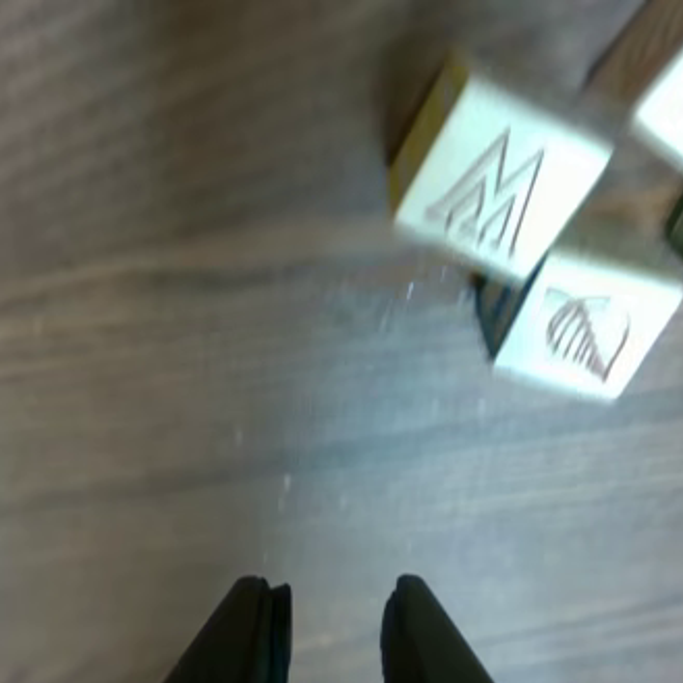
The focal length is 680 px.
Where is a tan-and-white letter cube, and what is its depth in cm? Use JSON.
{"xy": [499, 167], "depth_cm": 12.5}
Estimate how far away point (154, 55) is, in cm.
14.6
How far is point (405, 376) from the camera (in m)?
0.19
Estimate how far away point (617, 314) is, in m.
0.14
